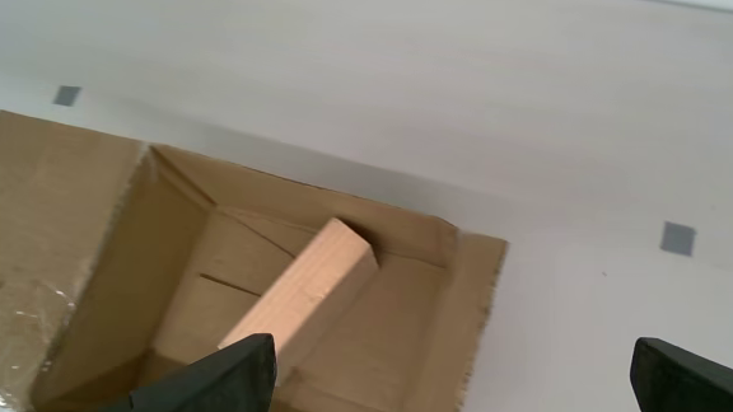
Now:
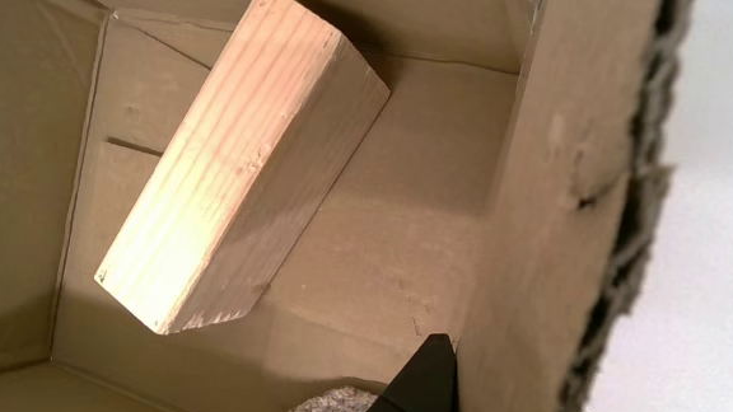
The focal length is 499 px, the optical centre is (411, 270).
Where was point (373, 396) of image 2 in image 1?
out of view
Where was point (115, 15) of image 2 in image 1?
[218, 208]
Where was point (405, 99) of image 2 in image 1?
[386, 273]
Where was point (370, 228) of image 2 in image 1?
[361, 338]
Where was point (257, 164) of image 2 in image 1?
[321, 297]
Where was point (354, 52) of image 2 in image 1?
[371, 252]
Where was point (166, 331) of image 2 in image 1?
hidden
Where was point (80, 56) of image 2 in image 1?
[196, 228]
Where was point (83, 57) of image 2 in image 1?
[197, 229]
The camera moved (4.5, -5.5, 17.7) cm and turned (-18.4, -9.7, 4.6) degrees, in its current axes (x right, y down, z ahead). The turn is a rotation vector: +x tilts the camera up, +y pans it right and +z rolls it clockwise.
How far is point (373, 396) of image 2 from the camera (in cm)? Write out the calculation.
Same point in image 1: out of view, so can't triangulate
Depth by eye ≈ 21.6 cm
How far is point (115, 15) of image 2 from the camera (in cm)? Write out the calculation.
Same point in image 1: (218, 208)
Lens distortion: small
With the camera's turn undone = (218, 208) rotated by (18.4, 9.7, -4.6) degrees = (287, 54)
Parallax in x = 287 − 115 = 172 px
Pixels from centre = 287 − 411 = -124 px
Depth = (focal length × move right − pixels from centre × move ahead) ÷ parallax = (499 × 4.5 − (-124) × 17.7) ÷ 172 = (2245.5 − (-2194.8)) ÷ 172 = 4440.3 ÷ 172 = 25.8 cm
